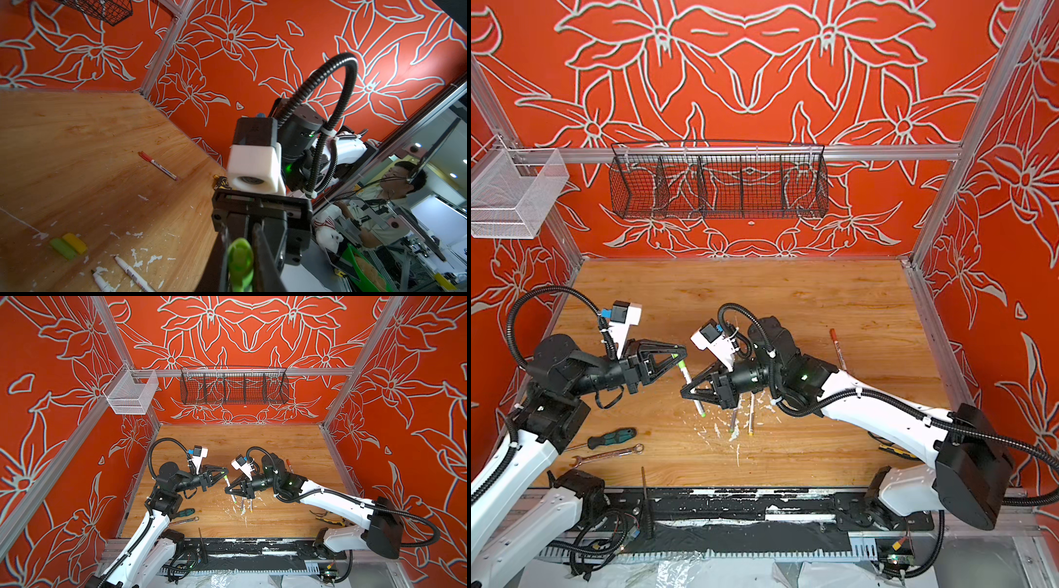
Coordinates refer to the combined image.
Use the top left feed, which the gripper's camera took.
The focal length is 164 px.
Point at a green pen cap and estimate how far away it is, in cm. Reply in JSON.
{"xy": [240, 260], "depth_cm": 7.0}
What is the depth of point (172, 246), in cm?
38.5
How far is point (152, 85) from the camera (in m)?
0.850
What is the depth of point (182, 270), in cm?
36.2
